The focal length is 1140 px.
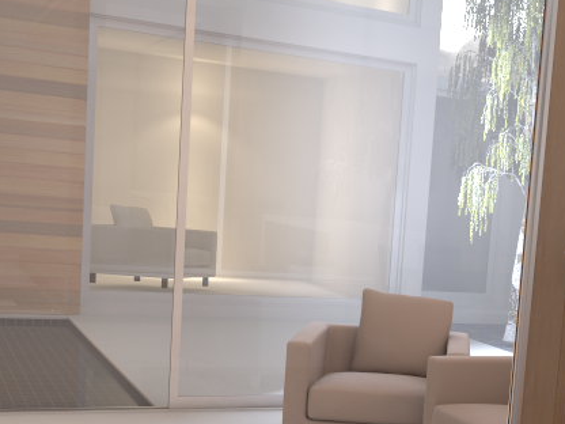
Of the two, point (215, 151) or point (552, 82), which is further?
point (552, 82)

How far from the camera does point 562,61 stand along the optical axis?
2.40 meters

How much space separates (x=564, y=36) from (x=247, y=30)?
64 cm

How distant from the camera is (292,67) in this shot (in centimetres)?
227

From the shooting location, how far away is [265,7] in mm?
2258

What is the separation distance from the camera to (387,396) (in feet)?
7.70

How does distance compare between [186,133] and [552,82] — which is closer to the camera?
[186,133]

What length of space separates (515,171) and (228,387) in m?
0.71

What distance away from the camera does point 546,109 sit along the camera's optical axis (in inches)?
94.4

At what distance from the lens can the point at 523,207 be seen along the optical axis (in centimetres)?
241

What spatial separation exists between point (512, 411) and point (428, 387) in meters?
0.20

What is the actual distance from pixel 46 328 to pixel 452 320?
2.44ft

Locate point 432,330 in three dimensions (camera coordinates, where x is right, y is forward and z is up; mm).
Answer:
(292, 2366, -235)

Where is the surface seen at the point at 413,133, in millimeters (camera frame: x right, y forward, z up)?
(247, 2339, 157)

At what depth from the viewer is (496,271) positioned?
240 centimetres

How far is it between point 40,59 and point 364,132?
21.8 inches

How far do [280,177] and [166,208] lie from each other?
21 cm

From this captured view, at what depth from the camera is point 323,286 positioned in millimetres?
2305

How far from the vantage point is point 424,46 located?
7.67 ft

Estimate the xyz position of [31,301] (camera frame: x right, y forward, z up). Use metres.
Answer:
(-0.40, 2.18, -0.16)
